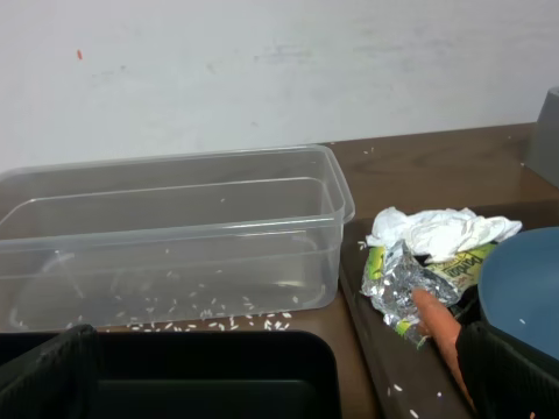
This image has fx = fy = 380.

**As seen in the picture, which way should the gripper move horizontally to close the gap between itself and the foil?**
right

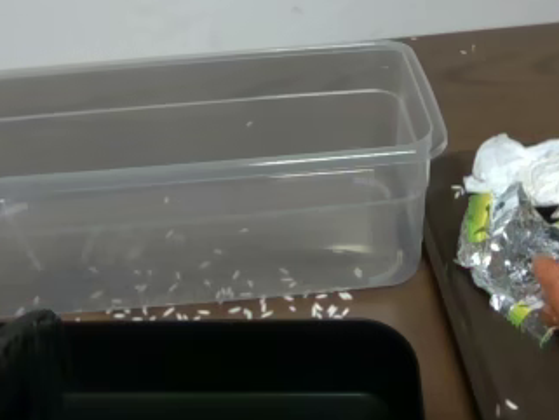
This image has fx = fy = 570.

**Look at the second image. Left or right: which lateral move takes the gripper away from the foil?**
left

